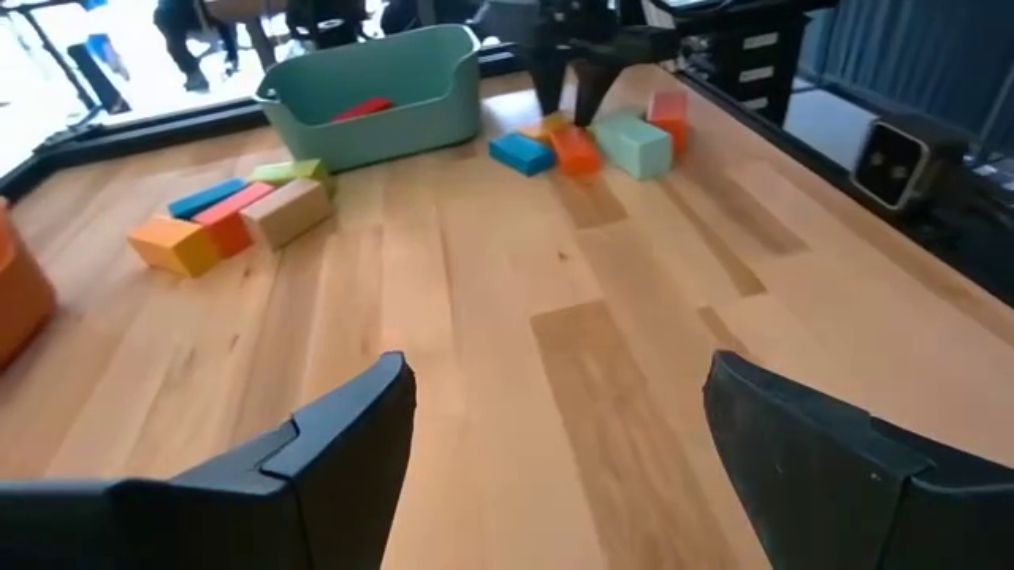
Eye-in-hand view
1. distance from the blue block @ (x=523, y=152) to the small orange cube @ (x=579, y=159)?
4.9 cm
2. The light blue cube @ (x=636, y=143) width?
3.9 cm
3. What does the small orange cube @ (x=579, y=159) measure across?
3.4 cm
